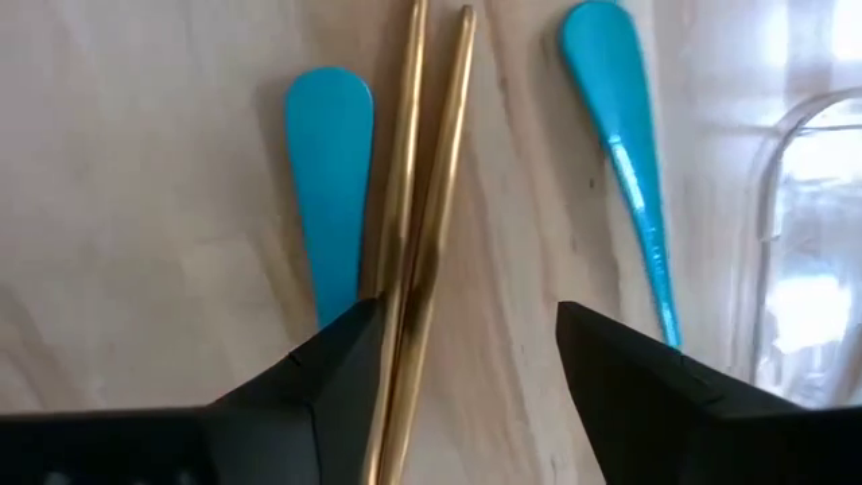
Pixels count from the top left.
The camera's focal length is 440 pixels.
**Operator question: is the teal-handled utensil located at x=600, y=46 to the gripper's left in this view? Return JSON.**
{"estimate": false}

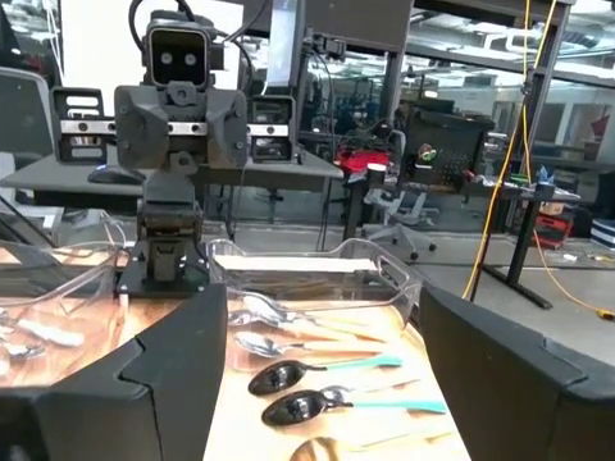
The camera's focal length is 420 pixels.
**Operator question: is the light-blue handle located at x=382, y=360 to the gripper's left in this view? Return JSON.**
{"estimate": false}

